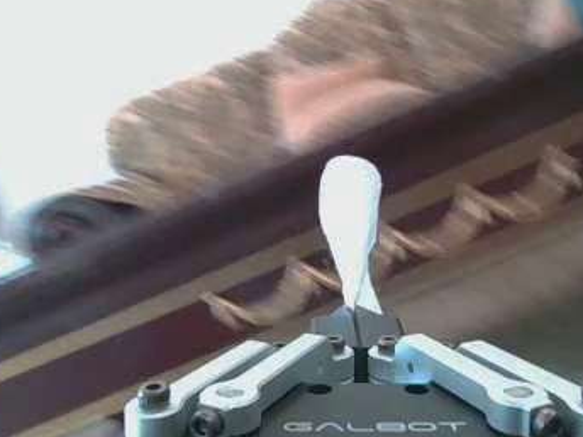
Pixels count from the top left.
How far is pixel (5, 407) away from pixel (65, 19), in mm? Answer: Best guess: 2148mm.
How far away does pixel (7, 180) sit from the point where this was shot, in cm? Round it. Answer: 274cm from the camera.
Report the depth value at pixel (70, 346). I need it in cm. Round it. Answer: The depth is 73cm.
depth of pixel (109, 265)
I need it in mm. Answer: Roughly 705mm from the viewpoint.
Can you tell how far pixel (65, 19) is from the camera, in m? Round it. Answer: Looks like 2.57m.
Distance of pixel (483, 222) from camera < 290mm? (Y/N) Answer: N
